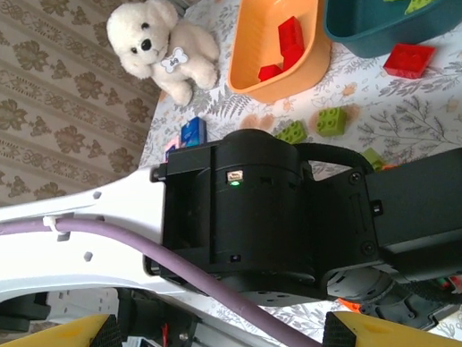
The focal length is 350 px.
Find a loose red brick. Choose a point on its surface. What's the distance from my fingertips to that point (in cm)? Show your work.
Where the fingertips would meet: pixel (222, 328), depth: about 9.3 cm
Loose red brick: pixel (408, 60), depth: about 39.8 cm
Forward = object depth - fingertip depth = 39.8 - 9.3 = 30.5 cm
Right of the fingertips: about 21.9 cm
Down from the fingertips: about -19.1 cm
Distance = sqrt(forward^2 + right^2 + down^2) = sqrt(30.5^2 + 21.9^2 + (-19.1)^2) = 42.1 cm
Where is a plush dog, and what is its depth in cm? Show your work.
Position in the image: (162, 43)
Opposite edges: (114, 11), (214, 86)
Size in the image = sqrt((214 - 114)^2 + (86 - 11)^2) = 125 px
Real size: about 23.0 cm
Distance from the camera = focal length * real size / size in the image = 350 * 23.0 / 125 = 64.4 cm
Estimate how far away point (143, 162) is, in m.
0.85
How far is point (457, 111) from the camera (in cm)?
36.6
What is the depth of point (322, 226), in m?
0.18
